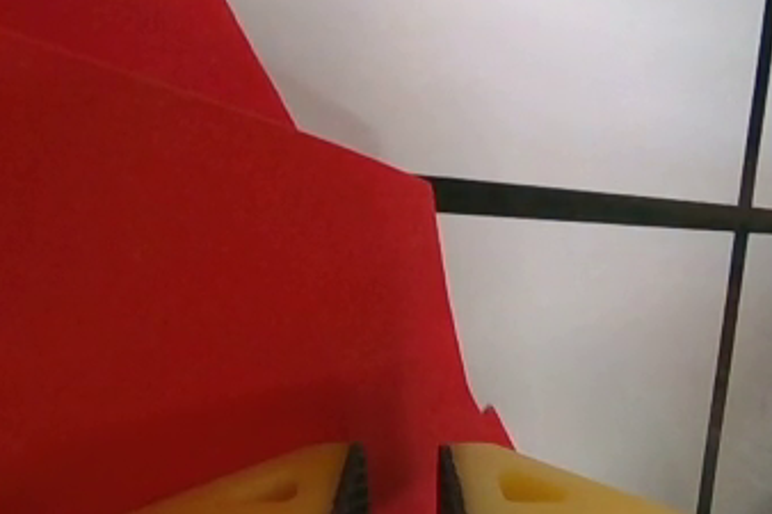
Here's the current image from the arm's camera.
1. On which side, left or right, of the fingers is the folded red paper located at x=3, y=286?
Left
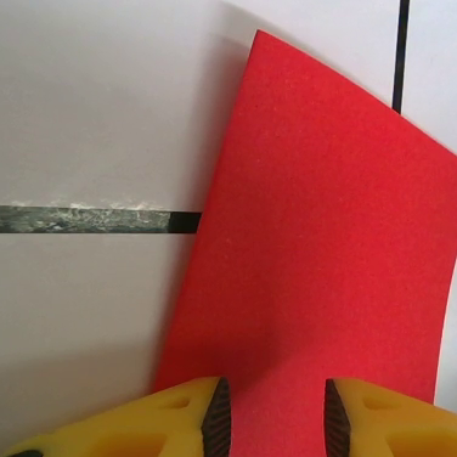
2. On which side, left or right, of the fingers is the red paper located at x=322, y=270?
Right
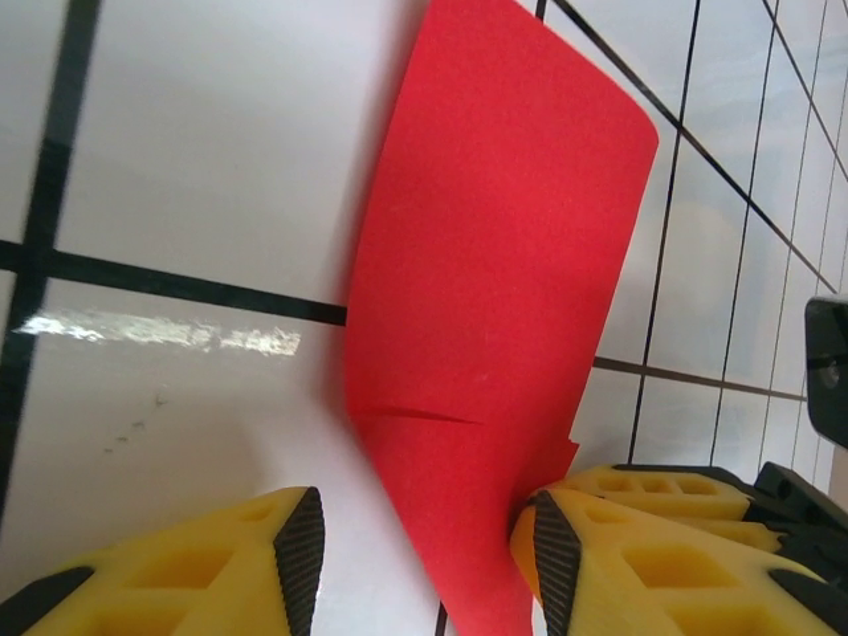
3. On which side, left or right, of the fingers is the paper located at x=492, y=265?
Right
